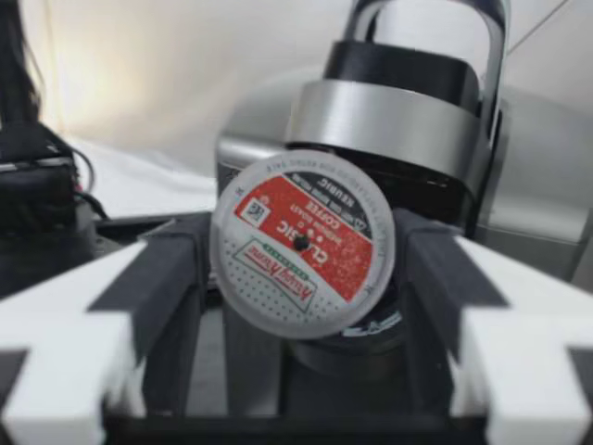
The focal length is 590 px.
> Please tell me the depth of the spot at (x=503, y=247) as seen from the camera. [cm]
35.2 cm.
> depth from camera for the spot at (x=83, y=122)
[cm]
101.4 cm.
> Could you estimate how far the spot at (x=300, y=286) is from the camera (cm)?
12.1 cm.
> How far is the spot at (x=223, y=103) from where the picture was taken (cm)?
97.5 cm.
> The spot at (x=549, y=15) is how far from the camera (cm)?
52.3 cm.
